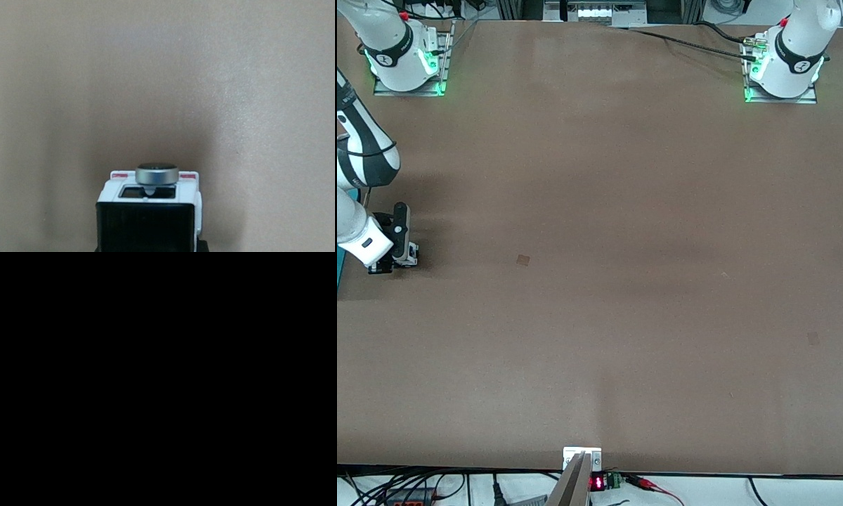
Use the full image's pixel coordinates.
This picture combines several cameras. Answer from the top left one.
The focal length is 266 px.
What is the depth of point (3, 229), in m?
0.169
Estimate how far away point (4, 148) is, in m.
0.163
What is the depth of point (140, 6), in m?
0.150
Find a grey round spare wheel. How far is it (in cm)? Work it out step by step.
Pixel: (157, 173)
Opposite edges: (135, 174), (178, 174)
Span in the image = 178 − 135 = 43 px
Real span ≈ 2.0 cm
Distance from the camera = focal length × real span / span in the image = 266 × 2.0 / 43 = 12.4 cm
